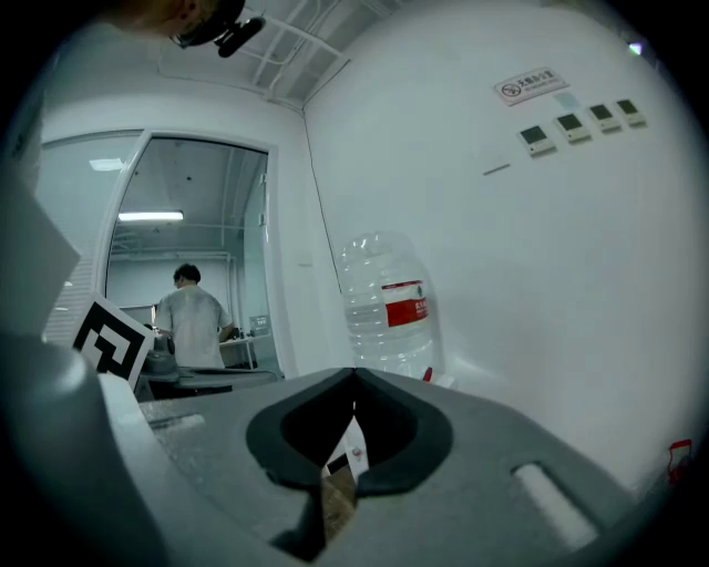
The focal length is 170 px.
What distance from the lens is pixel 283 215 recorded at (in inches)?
39.62

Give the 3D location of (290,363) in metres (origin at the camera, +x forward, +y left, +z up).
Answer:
(0.866, 0.372, -0.458)

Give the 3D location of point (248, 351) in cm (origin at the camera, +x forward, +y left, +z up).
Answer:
(318.8, 237.9, -150.7)

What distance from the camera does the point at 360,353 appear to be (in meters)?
0.454

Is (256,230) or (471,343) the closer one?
(471,343)

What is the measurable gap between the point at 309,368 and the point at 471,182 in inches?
45.36

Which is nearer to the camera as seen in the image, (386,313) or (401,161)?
(386,313)

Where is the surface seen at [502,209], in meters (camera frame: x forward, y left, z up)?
(0.360, -0.417, 0.211)

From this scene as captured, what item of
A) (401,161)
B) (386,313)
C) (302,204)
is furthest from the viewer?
(302,204)

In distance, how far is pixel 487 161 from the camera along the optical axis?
0.360 meters

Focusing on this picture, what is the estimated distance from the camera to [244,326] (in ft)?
11.884

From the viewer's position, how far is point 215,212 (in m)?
2.678

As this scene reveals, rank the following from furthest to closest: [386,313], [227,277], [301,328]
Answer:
1. [227,277]
2. [301,328]
3. [386,313]

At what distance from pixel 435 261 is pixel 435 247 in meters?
0.049

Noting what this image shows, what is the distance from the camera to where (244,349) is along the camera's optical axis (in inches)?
140.06

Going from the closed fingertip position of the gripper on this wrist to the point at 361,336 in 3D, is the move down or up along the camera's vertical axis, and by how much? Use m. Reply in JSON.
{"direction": "down", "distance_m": 0.090}

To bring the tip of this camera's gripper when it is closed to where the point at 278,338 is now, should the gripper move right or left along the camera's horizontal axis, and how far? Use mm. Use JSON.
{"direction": "left", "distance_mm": 427}

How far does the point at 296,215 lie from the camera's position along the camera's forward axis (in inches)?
41.68

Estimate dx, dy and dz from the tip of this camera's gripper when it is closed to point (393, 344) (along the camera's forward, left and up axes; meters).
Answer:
(0.292, -0.102, -0.100)

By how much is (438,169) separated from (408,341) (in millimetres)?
572

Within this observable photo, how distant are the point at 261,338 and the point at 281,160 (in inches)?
54.98

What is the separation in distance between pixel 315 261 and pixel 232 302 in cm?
385.2

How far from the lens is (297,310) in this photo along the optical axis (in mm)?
949

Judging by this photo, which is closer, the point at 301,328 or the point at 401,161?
the point at 401,161

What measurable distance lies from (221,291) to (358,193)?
4396 millimetres

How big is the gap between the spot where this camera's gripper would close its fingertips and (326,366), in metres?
0.986

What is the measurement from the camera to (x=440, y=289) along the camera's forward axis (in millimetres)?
518
